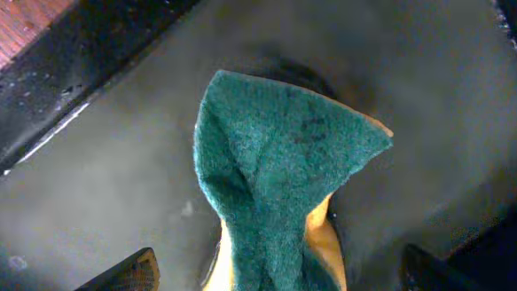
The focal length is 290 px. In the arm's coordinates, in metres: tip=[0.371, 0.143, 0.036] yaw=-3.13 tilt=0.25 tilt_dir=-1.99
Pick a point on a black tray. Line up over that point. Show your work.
Black tray: pixel (104, 185)
Where the gripper would land: (274, 240)
Offset right in the image ~ -0.073 m
Offset up in the image ~ 0.015 m
Image right, in the arm's axes = (cos(yaw), sin(yaw)) = (cos(-3.13), sin(-3.13)) = (-1.000, -0.012)
Image up, in the arm's axes = (-sin(yaw), cos(yaw)) = (0.012, -1.000)
Move = offset right * image right + offset up * image up = -0.073 * (-1.000, -0.012) + 0.015 * (0.012, -1.000) = (0.073, -0.014) m
Target = tip + move = (0.371, 0.143) + (0.073, -0.014) = (0.444, 0.129) m
Distance to move = sqrt(0.073**2 + (-0.014)**2) = 0.074 m
Lined up before moving (within 0.02 m)? 0.074 >= 0.02, so no
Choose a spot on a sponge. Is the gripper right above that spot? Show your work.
Sponge: pixel (272, 177)
Where the gripper would land: (274, 240)
Offset right in the image ~ -0.001 m
Offset up in the image ~ 0.024 m
Image right, in the arm's axes = (cos(yaw), sin(yaw)) = (cos(-3.13), sin(-3.13)) = (-1.000, -0.012)
Image up, in the arm's axes = (-sin(yaw), cos(yaw)) = (0.012, -1.000)
Move = offset right * image right + offset up * image up = -0.001 * (-1.000, -0.012) + 0.024 * (0.012, -1.000) = (0.001, -0.024) m
Target = tip + move = (0.371, 0.143) + (0.001, -0.024) = (0.372, 0.119) m
Distance to move = sqrt(0.001**2 + (-0.024)**2) = 0.024 m
Lined up (within 0.02 m)? 0.024 >= 0.02, so no
